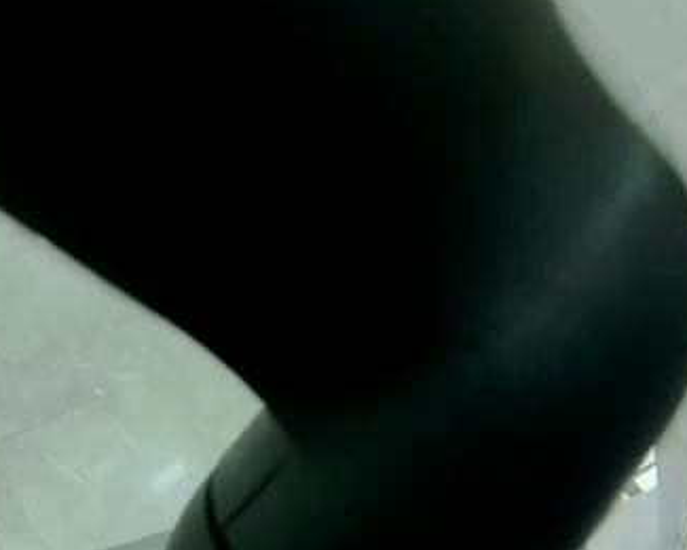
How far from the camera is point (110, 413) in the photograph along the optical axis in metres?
0.412

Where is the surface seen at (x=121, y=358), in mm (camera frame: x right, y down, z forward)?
(-403, 134, 486)

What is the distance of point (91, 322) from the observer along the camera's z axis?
468 mm

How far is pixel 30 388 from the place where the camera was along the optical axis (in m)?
0.317

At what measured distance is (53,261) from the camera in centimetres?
45.5

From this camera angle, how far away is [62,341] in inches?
15.76

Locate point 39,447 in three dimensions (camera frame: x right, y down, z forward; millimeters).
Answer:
(-422, 212, 283)

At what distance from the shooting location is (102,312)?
1.642 feet

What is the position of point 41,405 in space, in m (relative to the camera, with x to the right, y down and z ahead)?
(-0.438, 0.162, 0.319)

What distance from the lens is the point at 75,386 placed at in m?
0.382

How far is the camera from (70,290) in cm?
45.9

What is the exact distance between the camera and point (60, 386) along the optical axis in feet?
1.181
